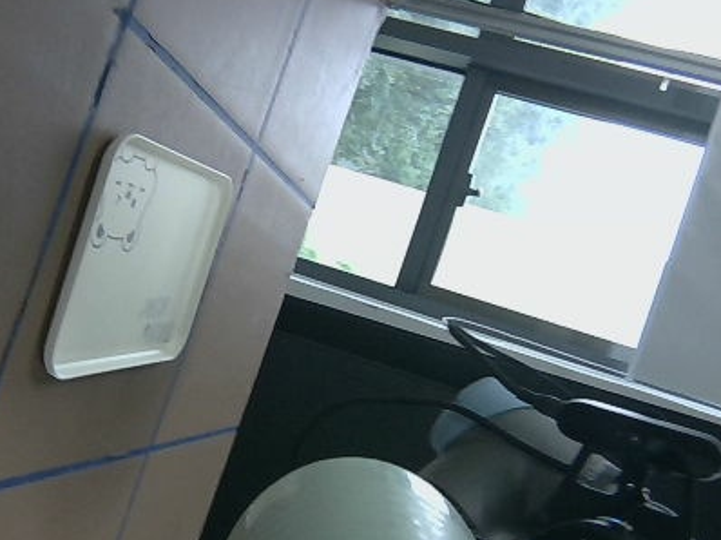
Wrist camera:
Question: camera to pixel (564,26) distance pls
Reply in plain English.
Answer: I'd say 139.6cm.

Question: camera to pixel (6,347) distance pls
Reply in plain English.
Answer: I'd say 62.9cm.

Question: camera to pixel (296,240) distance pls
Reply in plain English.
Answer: I'd say 139.7cm.

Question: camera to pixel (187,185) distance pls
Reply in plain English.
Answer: I'd say 87.4cm.

